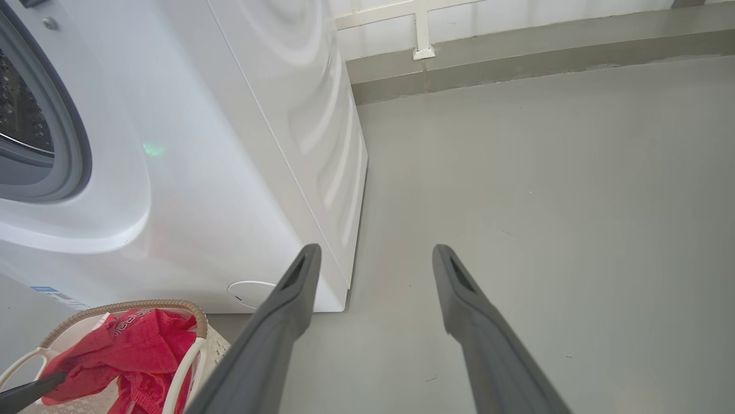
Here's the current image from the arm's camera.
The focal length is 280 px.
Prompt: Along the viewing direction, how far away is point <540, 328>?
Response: About 382 mm

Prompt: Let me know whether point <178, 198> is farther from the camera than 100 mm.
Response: Yep

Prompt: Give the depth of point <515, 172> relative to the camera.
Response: About 593 mm

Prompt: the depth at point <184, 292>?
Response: About 418 mm

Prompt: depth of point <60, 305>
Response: About 624 mm

